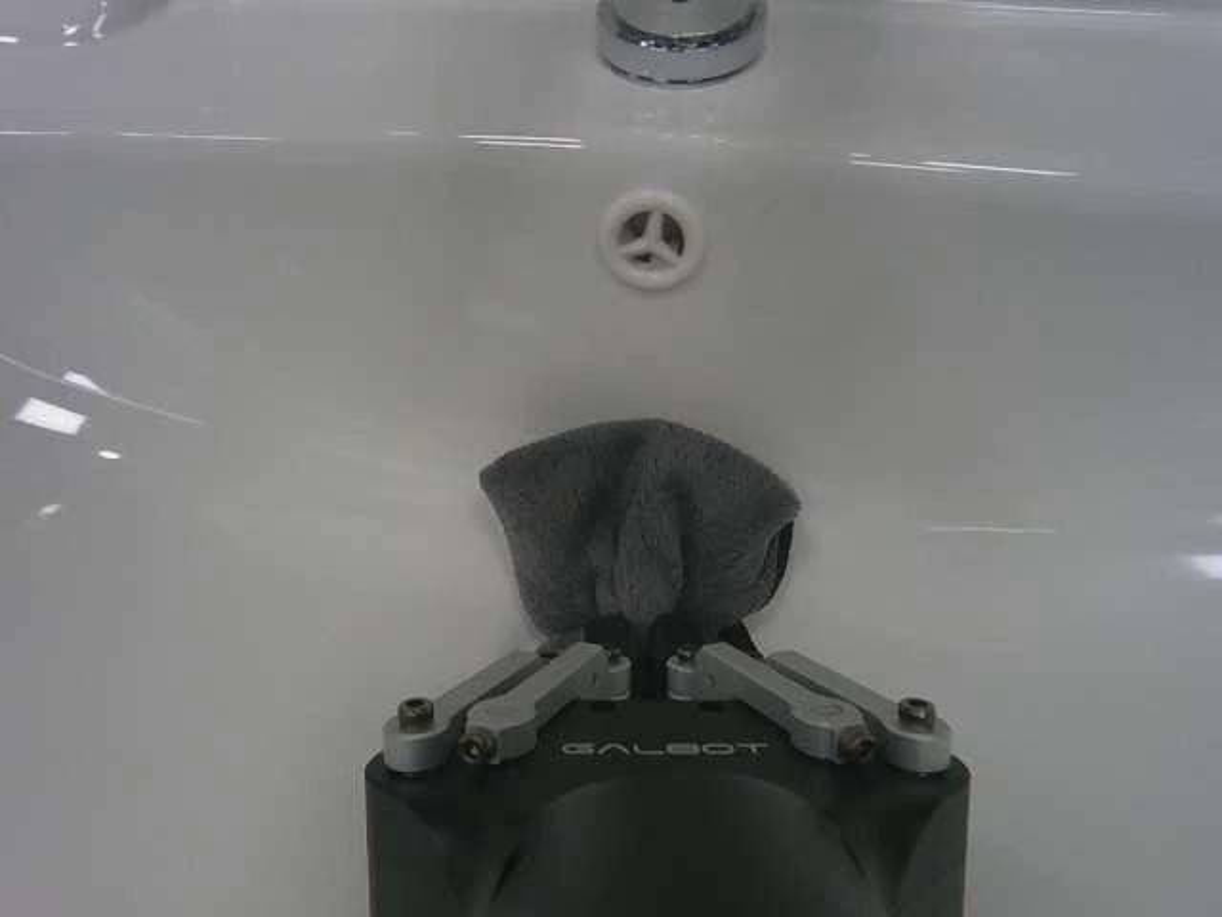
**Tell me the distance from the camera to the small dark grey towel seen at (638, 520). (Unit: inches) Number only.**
7.4

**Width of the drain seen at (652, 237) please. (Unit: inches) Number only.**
1.1

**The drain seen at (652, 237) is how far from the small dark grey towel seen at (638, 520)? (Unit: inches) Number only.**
3.0

